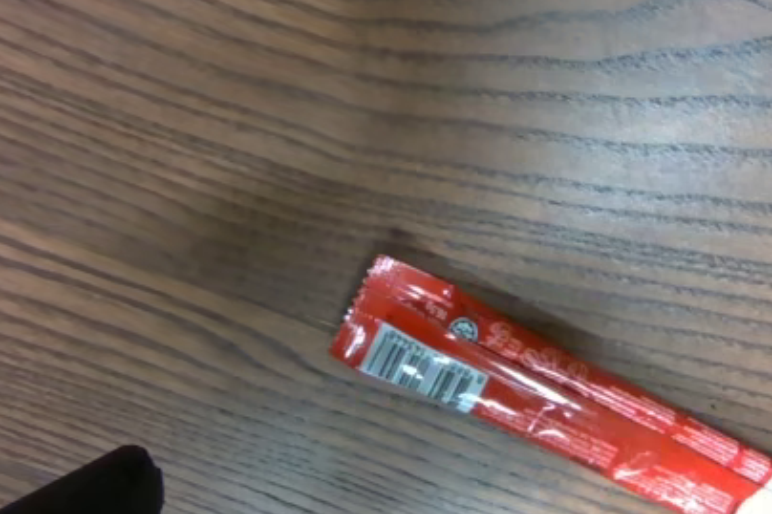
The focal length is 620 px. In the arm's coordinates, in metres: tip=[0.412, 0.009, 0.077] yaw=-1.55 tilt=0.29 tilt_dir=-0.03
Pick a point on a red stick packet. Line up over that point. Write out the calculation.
Red stick packet: pixel (394, 341)
Going straight down, the gripper lands at: (473, 343)
Offset right in the image ~ -0.021 m
Offset up in the image ~ 0.000 m
Image right, in the arm's axes = (cos(yaw), sin(yaw)) = (cos(-1.55), sin(-1.55)) = (0.021, -1.000)
Image up, in the arm's axes = (-sin(yaw), cos(yaw)) = (1.000, 0.021)
Move = offset right * image right + offset up * image up = -0.021 * (0.021, -1.000) + 0.000 * (1.000, 0.021) = (0.000, 0.021) m
New position = tip + move = (0.412, 0.009) + (0.000, 0.021) = (0.412, 0.030) m
Distance to move = sqrt(0.000**2 + 0.021**2) = 0.021 m
Already lined up (within 0.02 m)? 0.021 >= 0.02, so no
